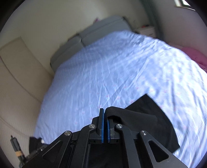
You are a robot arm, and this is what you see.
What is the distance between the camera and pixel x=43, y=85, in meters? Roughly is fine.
1.52 m
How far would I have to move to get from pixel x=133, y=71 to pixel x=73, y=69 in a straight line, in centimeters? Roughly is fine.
78 cm
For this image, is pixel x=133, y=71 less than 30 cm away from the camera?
no
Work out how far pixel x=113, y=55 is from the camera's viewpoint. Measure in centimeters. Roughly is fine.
67 cm
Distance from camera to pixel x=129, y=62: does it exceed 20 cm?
yes
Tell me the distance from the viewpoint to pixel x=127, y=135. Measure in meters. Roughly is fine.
0.06 m
